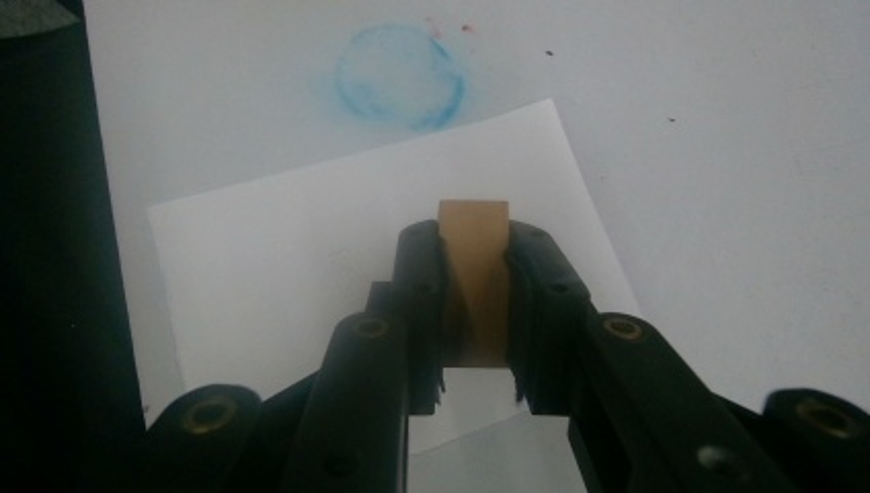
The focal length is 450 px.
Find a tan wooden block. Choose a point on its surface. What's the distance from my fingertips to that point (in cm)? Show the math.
Where the fingertips would meet: at (469, 280), depth ≈ 11.2 cm
Tan wooden block: at (472, 270), depth ≈ 9.9 cm
Forward = object depth − fingertip depth = 9.9 − 11.2 = -1.3 cm
Right of the fingertips ≈ 0.0 cm
Down from the fingertips ≈ -0.3 cm
Total distance = √(forward² + right² + down²) = √((-1.3)² + 0.0² + (-0.3)²) = 1.3 cm
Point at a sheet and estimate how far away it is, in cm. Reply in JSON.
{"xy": [296, 255], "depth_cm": 14.8}
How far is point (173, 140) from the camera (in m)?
0.151
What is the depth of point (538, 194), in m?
0.165
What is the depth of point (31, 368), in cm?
13.1
